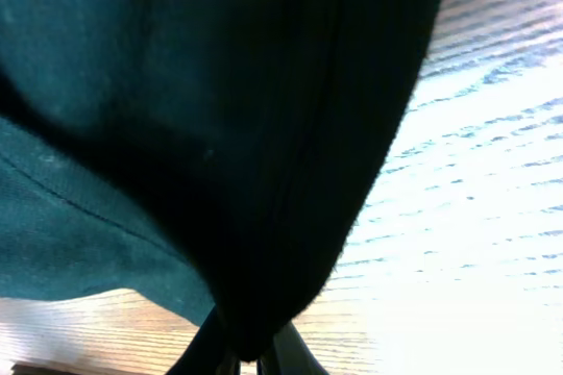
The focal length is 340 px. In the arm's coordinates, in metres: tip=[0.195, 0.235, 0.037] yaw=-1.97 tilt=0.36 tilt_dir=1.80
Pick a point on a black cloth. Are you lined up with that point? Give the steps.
Black cloth: at (156, 134)
Going straight down, the gripper lands at: (281, 211)
Offset right in the picture ≈ -0.050 m
Offset up in the picture ≈ 0.023 m
Picture right, in the arm's axes = (cos(yaw), sin(yaw)) = (cos(-1.97), sin(-1.97)) = (-0.389, -0.921)
Picture up, in the arm's axes = (-sin(yaw), cos(yaw)) = (0.921, -0.389)
Move = offset right × picture right + offset up × picture up = -0.050 × (-0.389, -0.921) + 0.023 × (0.921, -0.389) = (0.041, 0.037) m
Goal = tip + move = (0.195, 0.235) + (0.041, 0.037) = (0.236, 0.272) m
Length of the move = √(0.041² + 0.037²) = 0.055 m
Lined up (within 0.02 m)? 0.055 ≥ 0.02, so no
